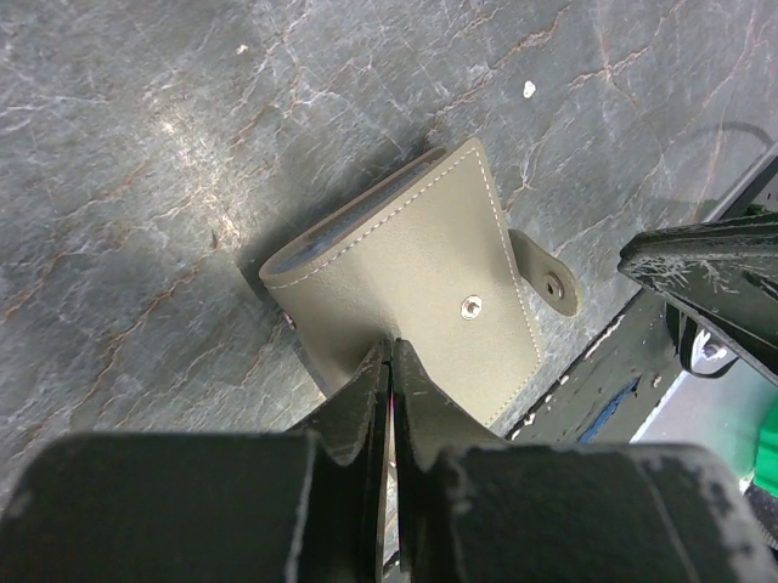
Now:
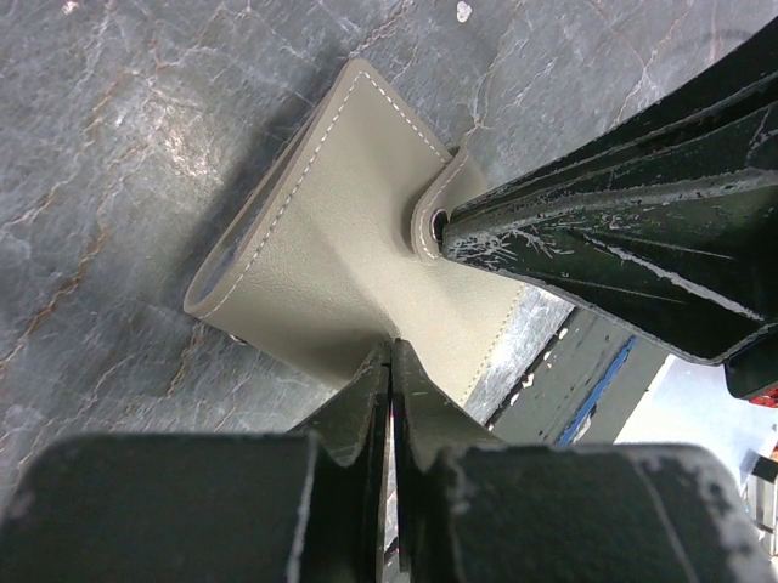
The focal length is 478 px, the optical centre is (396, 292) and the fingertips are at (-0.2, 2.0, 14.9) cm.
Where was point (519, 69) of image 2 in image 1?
[564, 143]
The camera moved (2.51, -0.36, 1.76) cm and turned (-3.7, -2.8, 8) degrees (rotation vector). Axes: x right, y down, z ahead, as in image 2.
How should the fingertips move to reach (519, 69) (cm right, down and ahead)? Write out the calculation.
Same point in image 1: (564, 143)
Lens distortion: small
Without the rotation = (564, 143) rotated by (3.7, 2.8, -8) degrees = (569, 81)
Disparity in x = 569 − 519 = 50 px
Pixels from centre = 569 − 396 = 173 px
Depth = (focal length × move right − pixels from centre × move ahead) ÷ disparity = (478 × 2.51 − 173 × 1.76) ÷ 50 = (1199.78 − 304.48) ÷ 50 = 895.3 ÷ 50 = 17.9 cm
Right of the camera = (x − centre x) × depth ÷ focal length = (519 − 396) × 17.9 ÷ 478 = 4.6 cm
Down from the camera = (y − centre y) × depth ÷ focal length = (69 − 292) × 17.9 ÷ 478 = -8.4 cm
Offset = (right, down, depth) − fingertips = (4.6, -8.4, 17.9) − (-0.2, 2.0, 14.9) = (4.8, -10.4, 3.0) cm
Is that point where the fingertips would close? no
